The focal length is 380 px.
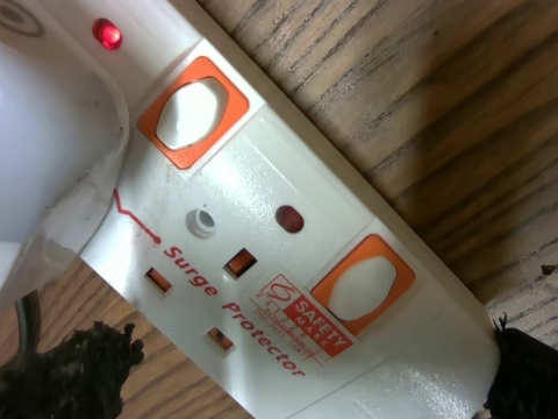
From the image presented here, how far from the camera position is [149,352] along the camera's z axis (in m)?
0.150

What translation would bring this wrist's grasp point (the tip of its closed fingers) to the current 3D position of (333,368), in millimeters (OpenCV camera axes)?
(5, 5, -1)

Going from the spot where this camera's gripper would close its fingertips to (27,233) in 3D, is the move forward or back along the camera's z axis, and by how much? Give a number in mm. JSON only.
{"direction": "back", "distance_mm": 24}

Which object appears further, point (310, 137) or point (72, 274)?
point (72, 274)

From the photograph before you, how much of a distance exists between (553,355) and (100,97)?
0.100 m

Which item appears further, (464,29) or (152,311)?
(152,311)

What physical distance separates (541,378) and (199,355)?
0.083 metres

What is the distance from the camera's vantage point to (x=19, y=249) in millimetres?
72

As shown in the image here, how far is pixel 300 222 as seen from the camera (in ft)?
0.282

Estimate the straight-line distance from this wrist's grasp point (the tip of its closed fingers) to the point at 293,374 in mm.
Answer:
10

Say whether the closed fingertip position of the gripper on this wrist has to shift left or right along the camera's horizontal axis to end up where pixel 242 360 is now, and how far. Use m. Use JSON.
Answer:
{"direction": "left", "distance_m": 0.018}

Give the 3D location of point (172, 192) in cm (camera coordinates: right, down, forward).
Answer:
(-2.5, -0.4, 9.1)

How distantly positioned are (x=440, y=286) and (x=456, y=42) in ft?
0.189

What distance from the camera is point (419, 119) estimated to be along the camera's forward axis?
3.64 inches

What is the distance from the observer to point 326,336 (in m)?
0.091

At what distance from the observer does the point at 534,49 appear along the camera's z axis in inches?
3.15

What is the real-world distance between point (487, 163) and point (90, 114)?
3.48 inches

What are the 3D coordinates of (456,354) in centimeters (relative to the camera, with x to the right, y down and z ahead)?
(4.2, 3.4, 8.6)

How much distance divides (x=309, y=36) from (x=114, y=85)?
0.157 ft

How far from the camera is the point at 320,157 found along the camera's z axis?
8.7 cm

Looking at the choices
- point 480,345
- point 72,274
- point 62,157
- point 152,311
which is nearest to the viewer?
point 62,157

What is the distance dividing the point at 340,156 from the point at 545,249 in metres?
0.060

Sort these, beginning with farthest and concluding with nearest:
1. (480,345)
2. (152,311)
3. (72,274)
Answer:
(72,274), (152,311), (480,345)

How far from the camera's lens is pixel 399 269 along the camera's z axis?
8.6cm

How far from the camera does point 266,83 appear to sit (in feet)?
0.310

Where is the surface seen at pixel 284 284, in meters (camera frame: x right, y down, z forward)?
(0.001, 0.018, 0.090)
